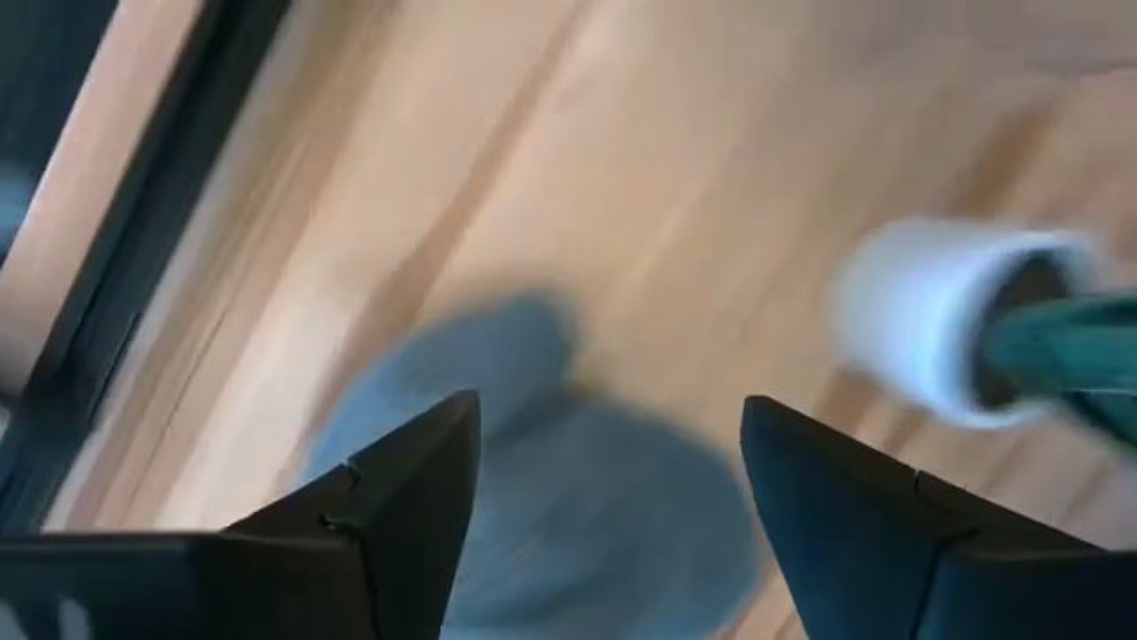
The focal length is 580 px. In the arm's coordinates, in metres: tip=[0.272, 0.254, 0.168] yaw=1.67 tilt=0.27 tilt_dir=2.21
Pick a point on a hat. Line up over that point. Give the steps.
Hat: pixel (569, 480)
Spot straight below the gripper: (511, 291)
Error right in the image ≈ 0.024 m
Error up in the image ≈ -0.093 m
Image right, in the arm's axes = (cos(yaw), sin(yaw)) = (cos(1.67), sin(1.67)) = (-0.099, 0.995)
Image up, in the arm's axes = (-sin(yaw), cos(yaw)) = (-0.995, -0.099)
Move = error right × image right + error up × image up = 0.024 × (-0.099, 0.995) + (-0.093) × (-0.995, -0.099) = (0.090, 0.033) m
Target = tip + move = (0.272, 0.254) + (0.090, 0.033) = (0.362, 0.287) m
Length of the move = √(0.090² + 0.033²) = 0.096 m
Already lined up (within 0.02 m)? 0.096 ≥ 0.02, so no
